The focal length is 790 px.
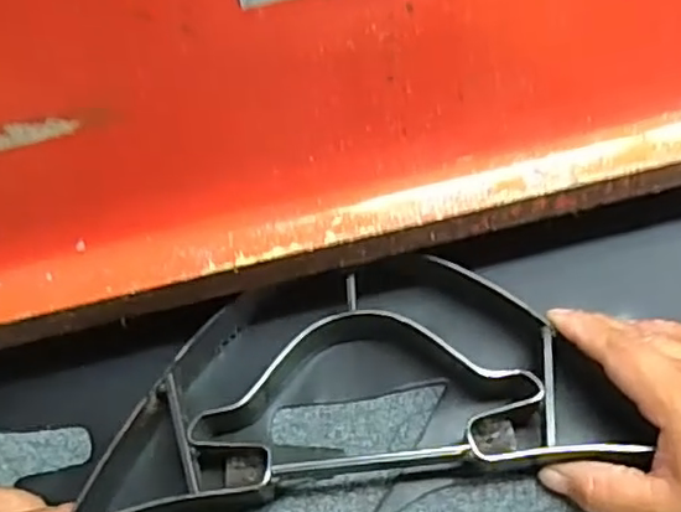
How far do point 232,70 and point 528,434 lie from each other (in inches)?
8.50

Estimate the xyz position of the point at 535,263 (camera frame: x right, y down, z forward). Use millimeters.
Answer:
(112, 5, 450)

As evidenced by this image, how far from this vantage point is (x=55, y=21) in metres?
0.271

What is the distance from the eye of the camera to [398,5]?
29.5 centimetres

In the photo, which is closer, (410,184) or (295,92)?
(295,92)

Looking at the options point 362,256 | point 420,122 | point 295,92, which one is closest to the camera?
point 295,92

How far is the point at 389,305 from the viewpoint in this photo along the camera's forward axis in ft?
1.408

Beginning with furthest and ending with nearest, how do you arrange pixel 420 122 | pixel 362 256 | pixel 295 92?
pixel 362 256, pixel 420 122, pixel 295 92

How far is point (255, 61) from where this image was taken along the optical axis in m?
0.303

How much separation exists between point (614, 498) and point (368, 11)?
0.230m

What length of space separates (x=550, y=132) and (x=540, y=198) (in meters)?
0.032

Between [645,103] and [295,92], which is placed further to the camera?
[645,103]

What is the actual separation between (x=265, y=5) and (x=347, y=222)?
0.124 metres

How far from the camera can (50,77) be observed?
29.0 centimetres

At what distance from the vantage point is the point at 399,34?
1.008ft

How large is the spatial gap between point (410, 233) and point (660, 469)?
0.508ft

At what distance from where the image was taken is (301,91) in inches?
12.69

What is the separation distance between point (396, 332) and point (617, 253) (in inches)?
5.47

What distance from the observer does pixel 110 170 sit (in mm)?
344

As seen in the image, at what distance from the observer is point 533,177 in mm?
380

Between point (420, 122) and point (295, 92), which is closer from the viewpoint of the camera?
point (295, 92)

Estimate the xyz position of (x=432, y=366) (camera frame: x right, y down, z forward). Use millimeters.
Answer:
(49, 58, 410)

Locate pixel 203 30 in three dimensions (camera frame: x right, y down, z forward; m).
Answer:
(-0.048, -0.079, 0.285)
